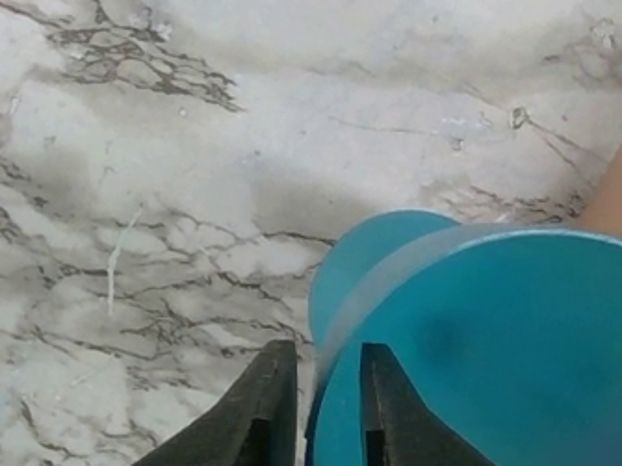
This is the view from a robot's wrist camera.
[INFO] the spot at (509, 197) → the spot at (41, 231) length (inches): 7
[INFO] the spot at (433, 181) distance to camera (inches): 12
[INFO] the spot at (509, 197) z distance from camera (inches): 12
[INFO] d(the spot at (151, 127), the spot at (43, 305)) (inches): 3
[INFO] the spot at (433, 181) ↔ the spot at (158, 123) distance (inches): 4
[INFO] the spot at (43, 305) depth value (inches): 12
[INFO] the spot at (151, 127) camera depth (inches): 12
